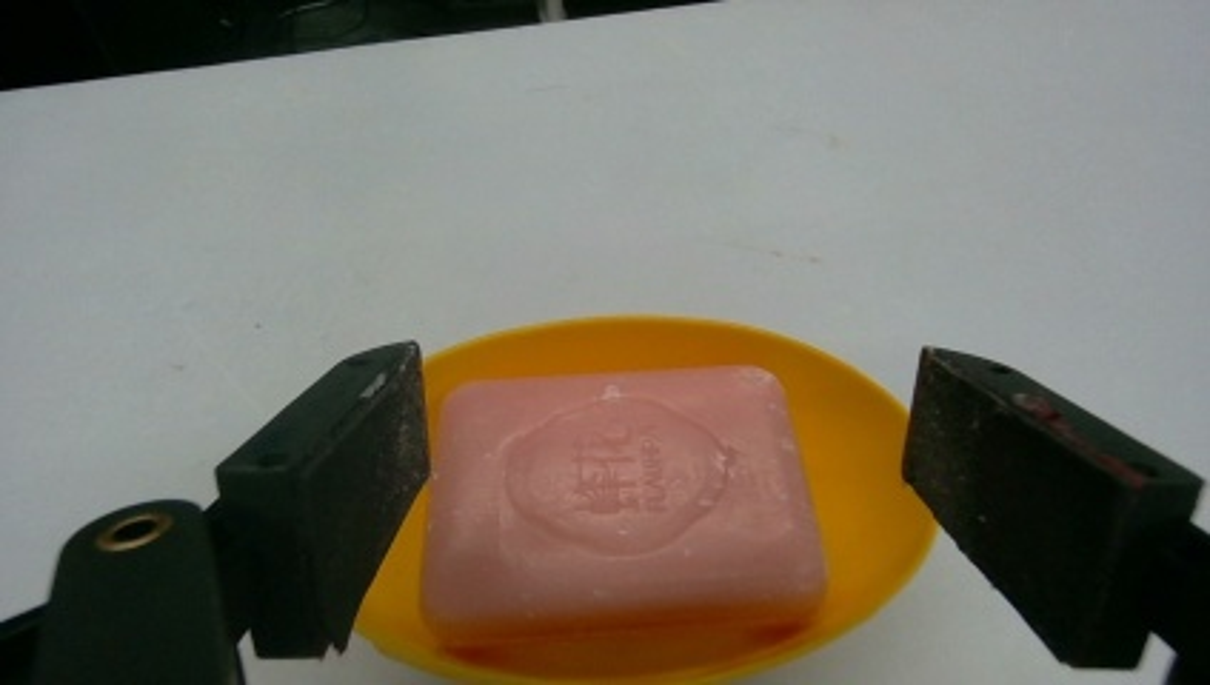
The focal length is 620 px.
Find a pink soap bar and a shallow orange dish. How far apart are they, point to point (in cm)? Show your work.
Pink soap bar: pixel (623, 512), depth ≈ 11.9 cm
Shallow orange dish: pixel (851, 420), depth ≈ 13.8 cm
Gap in the image plane ≈ 5.4 cm
Depth gap = 13.8 − 11.9 = 1.9 cm
Straight-line distance = √(gap in the image plane² + depth gap²) = √(5.4² + 1.9²) = 5.7 cm
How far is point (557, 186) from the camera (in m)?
0.25
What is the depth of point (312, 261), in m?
0.23
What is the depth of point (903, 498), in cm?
12.5
